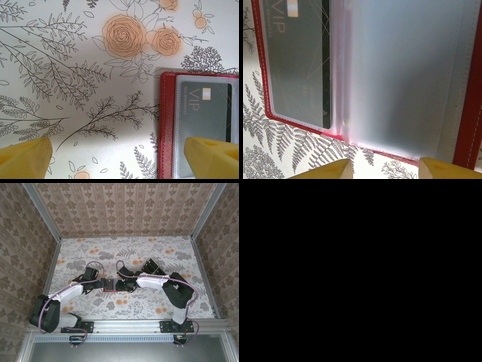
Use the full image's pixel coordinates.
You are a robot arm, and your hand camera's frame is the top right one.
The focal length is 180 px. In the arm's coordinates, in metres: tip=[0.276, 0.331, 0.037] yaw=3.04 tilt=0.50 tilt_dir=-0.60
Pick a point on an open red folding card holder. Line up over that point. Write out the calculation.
Open red folding card holder: at (476, 78)
Where the gripper would land: (398, 150)
Offset right in the picture ~ 0.039 m
Offset up in the picture ~ 0.043 m
Picture right, in the arm's axes = (cos(yaw), sin(yaw)) = (cos(3.04), sin(3.04)) = (-0.995, 0.101)
Picture up, in the arm's axes = (-sin(yaw), cos(yaw)) = (-0.101, -0.995)
Move = offset right * picture right + offset up * picture up = 0.039 * (-0.995, 0.101) + 0.043 * (-0.101, -0.995) = (-0.043, -0.039) m
Target = tip + move = (0.276, 0.331) + (-0.043, -0.039) = (0.233, 0.292) m
Distance to move = sqrt((-0.043)**2 + (-0.039)**2) = 0.058 m
Lined up already (within 0.02 m)? 0.058 >= 0.02, so no
